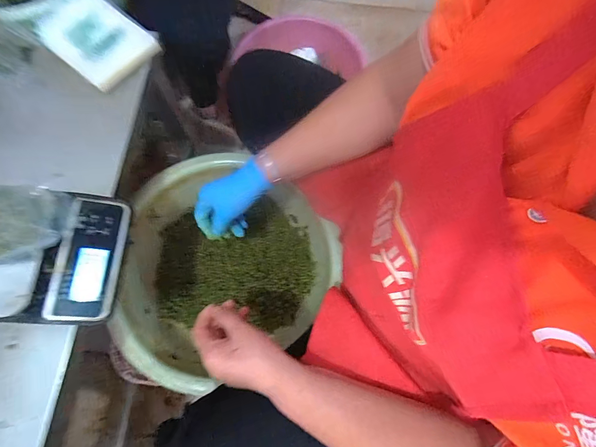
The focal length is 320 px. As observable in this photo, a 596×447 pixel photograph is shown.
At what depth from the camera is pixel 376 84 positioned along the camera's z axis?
349 millimetres

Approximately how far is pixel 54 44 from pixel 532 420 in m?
0.669

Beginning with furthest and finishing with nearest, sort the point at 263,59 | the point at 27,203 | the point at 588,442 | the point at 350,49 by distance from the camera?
the point at 350,49
the point at 263,59
the point at 27,203
the point at 588,442

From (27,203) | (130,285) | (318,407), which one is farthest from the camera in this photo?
(130,285)

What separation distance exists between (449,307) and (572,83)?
149 mm

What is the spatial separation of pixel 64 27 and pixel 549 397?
0.672m

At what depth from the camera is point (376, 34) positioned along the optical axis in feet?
3.291

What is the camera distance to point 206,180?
588mm

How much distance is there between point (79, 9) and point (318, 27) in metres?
0.669

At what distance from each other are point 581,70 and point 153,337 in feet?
1.901

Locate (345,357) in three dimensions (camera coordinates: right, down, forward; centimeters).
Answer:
(5.5, 15.5, 37.0)

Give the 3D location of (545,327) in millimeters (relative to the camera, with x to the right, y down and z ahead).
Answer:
(134, 57, 172)

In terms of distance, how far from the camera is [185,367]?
48.3 centimetres

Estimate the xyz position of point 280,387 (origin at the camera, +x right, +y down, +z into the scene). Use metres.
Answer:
(-0.018, 0.164, 0.318)

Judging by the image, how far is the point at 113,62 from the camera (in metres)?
0.452

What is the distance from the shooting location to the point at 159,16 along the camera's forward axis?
0.763 m

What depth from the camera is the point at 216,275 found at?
594 mm

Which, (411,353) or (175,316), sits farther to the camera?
(175,316)

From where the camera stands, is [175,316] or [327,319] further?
[175,316]

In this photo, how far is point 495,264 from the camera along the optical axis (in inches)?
7.82

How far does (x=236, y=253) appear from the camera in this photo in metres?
0.619

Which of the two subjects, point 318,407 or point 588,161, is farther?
point 318,407

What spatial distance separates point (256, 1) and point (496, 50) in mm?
1100
